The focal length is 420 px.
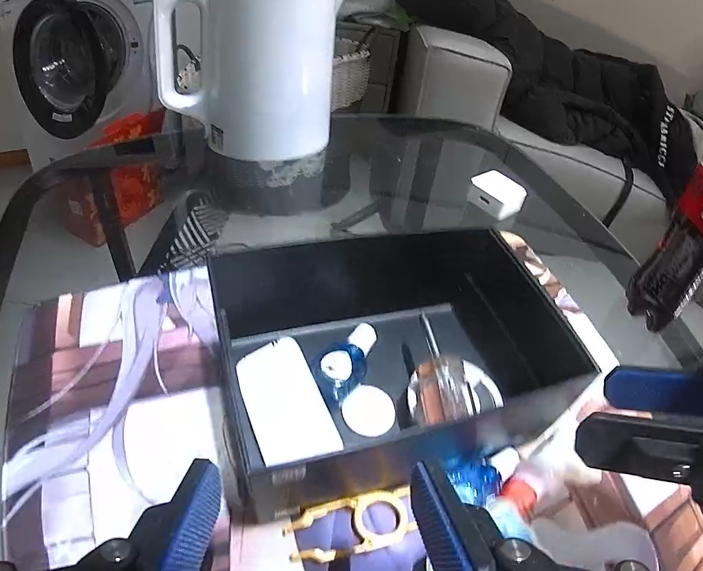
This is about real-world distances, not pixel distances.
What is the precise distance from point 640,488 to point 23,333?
0.45 metres

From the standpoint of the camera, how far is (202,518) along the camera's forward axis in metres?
0.09

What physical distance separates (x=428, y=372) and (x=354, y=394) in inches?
1.86

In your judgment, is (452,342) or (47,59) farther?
(47,59)

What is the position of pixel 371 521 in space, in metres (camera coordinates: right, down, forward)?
(0.012, 0.116, 0.186)

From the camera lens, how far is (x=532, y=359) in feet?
0.76

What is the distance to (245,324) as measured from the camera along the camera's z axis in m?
0.25

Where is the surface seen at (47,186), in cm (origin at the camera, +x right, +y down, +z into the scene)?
(-35.9, -13.7, 40.6)

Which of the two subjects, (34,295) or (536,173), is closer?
(34,295)

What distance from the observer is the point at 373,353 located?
261mm

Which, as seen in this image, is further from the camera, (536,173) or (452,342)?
(536,173)

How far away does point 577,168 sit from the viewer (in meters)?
0.92

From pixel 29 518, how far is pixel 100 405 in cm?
8.2

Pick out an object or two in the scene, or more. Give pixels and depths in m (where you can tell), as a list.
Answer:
- gold clip (358, 520): 0.183 m
- cola bottle (698, 224)
- small blue bottle (344, 363): 0.232 m
- white disc (369, 411): 0.228 m
- white power bank (287, 401): 0.216 m
- white charger cube (499, 193): 0.418 m

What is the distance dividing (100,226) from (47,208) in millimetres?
102

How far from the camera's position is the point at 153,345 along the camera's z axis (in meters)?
0.25

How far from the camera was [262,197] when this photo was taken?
393 mm

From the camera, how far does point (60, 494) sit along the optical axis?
16.5 centimetres
